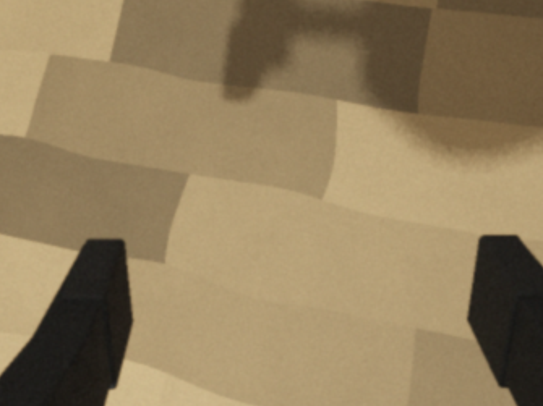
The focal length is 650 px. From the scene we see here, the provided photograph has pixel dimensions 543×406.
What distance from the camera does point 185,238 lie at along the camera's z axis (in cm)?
24.5

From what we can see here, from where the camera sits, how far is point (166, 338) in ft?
0.798

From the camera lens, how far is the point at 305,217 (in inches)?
9.31

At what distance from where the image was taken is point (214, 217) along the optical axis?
0.244m

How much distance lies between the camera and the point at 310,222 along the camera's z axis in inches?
9.29

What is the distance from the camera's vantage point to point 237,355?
0.237 meters
